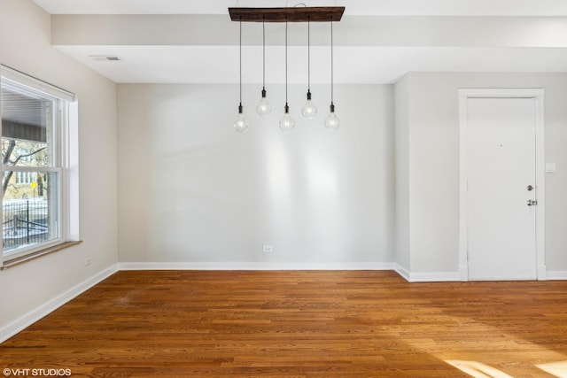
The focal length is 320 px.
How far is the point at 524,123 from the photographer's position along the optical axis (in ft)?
12.9

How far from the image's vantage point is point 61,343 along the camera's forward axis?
98.3 inches

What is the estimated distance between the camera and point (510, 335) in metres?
2.62

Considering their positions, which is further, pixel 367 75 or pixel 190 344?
pixel 367 75

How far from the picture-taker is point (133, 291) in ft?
11.9

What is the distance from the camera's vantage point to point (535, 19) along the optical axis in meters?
3.13

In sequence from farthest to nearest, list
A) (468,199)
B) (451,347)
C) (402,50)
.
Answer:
1. (468,199)
2. (402,50)
3. (451,347)

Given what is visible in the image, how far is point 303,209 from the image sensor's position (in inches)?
174

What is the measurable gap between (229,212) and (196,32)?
2287 mm

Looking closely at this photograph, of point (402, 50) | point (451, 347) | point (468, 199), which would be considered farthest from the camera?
point (468, 199)

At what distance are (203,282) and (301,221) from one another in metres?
1.52

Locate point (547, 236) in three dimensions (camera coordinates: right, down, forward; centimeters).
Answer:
(330, 60, 397)

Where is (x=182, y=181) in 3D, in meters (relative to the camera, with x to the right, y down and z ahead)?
(-1.41, -0.10, 4.42)

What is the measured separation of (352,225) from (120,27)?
11.6 feet

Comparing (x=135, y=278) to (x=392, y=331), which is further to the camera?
(x=135, y=278)

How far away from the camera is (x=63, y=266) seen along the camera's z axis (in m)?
3.28

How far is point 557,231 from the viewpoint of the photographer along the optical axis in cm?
397

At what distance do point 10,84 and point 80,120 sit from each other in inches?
34.1

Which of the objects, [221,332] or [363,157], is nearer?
[221,332]

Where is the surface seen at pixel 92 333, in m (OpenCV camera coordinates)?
(-1.60, 1.21, 2.65)

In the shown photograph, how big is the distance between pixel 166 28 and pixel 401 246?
3.73m

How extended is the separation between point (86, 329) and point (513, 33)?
15.9 feet

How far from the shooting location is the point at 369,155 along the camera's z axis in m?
4.40
